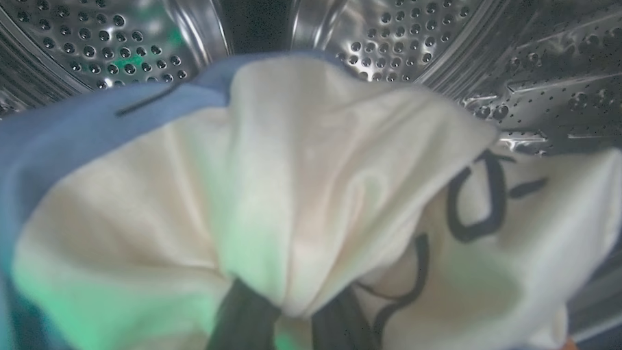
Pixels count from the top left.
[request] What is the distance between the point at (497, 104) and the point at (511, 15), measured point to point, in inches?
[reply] 2.8 inches
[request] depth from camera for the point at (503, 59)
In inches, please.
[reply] 10.6 inches
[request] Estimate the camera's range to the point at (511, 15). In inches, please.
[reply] 9.9 inches
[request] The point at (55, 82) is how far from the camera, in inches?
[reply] 10.3 inches
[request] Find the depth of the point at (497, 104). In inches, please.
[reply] 11.3 inches
